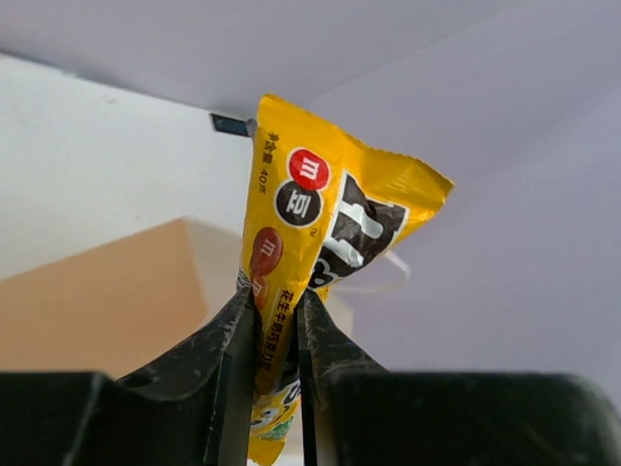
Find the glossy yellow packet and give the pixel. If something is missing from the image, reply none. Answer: (316, 228)
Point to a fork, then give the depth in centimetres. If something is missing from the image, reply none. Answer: none
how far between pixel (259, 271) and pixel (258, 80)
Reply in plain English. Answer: Somewhere around 64 centimeters.
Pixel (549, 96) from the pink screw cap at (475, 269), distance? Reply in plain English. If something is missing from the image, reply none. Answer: none
